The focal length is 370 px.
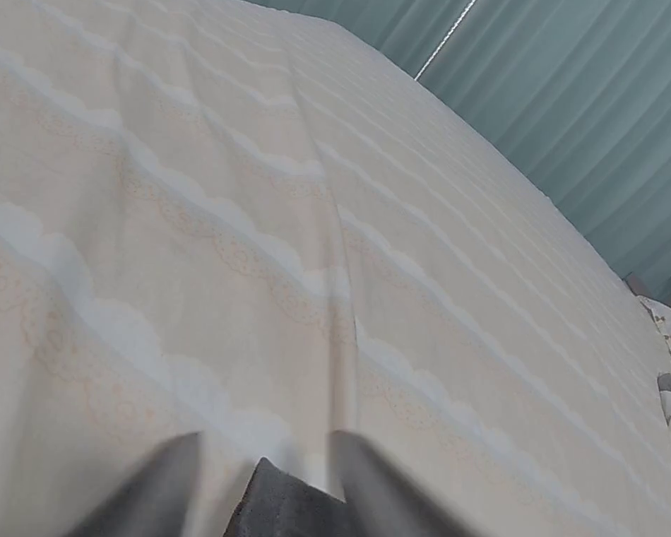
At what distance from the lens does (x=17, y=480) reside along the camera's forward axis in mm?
58

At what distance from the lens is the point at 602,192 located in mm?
1383

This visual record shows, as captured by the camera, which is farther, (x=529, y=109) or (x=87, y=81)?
(x=529, y=109)

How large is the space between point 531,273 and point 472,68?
3.985 ft

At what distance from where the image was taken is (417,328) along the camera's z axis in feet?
0.652

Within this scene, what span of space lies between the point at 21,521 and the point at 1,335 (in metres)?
0.048

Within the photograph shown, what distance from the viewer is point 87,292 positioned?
9.6cm

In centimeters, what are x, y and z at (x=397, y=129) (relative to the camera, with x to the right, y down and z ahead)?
(8.3, -17.7, 45.8)

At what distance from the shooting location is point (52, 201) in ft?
0.345

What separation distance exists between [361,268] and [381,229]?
2.09 inches

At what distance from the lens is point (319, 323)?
5.99 inches

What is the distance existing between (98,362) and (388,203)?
23.1 cm

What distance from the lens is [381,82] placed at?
0.685m

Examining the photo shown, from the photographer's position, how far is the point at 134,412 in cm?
8.8

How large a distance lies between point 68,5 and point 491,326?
41.4 centimetres

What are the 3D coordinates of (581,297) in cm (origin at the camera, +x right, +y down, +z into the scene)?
(38.2, 4.5, 52.4)

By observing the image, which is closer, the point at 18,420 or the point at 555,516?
the point at 18,420

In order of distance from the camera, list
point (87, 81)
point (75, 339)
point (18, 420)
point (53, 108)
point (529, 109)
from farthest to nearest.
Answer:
point (529, 109), point (87, 81), point (53, 108), point (75, 339), point (18, 420)

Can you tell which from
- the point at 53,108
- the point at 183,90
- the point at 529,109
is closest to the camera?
the point at 53,108

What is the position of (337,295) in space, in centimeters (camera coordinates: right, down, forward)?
(0.1, 1.2, 16.9)

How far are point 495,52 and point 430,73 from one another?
266mm

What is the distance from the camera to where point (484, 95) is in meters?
1.333

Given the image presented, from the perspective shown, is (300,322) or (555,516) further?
(555,516)
